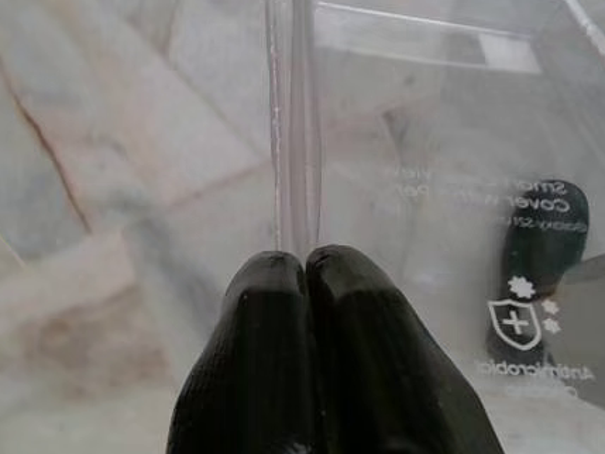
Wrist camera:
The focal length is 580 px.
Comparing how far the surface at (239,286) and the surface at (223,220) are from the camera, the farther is the surface at (223,220).
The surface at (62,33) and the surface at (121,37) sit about 4.0 inches from each other.
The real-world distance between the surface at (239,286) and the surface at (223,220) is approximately 24.4 inches.
